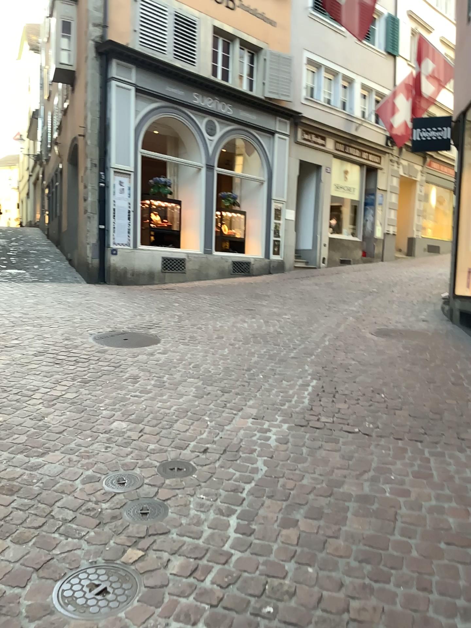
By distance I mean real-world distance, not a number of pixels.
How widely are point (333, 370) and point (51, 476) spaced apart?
271cm

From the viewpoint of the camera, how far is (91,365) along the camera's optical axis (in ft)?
14.3

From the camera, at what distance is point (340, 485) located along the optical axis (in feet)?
8.36

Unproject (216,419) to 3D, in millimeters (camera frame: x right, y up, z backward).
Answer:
(-122, -735, -3416)

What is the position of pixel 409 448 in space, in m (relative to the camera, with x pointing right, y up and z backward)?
(0.99, -0.80, -2.95)

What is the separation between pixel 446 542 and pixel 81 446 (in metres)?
1.89

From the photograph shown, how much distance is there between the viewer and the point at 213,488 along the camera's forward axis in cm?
253

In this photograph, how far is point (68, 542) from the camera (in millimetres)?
2082

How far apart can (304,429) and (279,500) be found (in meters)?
0.89

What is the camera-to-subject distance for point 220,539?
2117 mm

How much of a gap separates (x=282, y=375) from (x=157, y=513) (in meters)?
2.30

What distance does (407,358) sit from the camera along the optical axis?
16.3 feet

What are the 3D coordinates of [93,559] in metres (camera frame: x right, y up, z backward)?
(-0.54, -0.96, -1.99)

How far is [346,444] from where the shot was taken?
3033mm

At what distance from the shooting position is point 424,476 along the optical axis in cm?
263

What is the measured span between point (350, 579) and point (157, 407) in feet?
6.41

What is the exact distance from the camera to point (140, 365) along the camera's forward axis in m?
4.47
